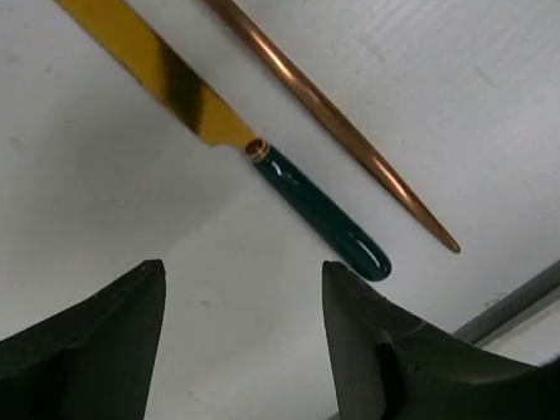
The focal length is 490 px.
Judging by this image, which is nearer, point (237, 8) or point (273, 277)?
point (237, 8)

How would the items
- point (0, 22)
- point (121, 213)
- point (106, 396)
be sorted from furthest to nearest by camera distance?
point (121, 213)
point (0, 22)
point (106, 396)

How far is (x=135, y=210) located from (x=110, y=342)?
0.087m

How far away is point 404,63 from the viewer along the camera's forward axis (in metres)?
0.160

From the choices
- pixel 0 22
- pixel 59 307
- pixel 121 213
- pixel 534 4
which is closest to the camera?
pixel 0 22

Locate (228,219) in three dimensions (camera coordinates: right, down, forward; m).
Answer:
(-0.020, 0.004, 0.186)

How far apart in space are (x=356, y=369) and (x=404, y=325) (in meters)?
0.014

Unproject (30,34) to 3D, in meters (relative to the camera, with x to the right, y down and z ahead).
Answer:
(-0.070, -0.050, 0.136)

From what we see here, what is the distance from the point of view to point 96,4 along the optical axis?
13.4cm

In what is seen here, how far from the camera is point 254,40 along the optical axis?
0.481 feet

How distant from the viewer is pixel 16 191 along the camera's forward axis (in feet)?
0.539

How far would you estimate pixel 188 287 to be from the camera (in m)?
0.203

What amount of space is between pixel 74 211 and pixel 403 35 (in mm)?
125

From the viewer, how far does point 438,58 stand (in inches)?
6.34

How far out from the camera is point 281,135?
0.169m

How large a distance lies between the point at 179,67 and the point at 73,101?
0.035 meters

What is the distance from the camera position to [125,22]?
0.138 m

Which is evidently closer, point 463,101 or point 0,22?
point 0,22

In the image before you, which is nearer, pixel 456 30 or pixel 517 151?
pixel 456 30

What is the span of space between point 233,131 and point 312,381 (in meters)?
0.151

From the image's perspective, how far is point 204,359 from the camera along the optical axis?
23.1cm

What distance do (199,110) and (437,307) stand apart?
0.149 meters

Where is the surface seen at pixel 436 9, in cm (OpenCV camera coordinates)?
(4.7, -6.1, 15.1)
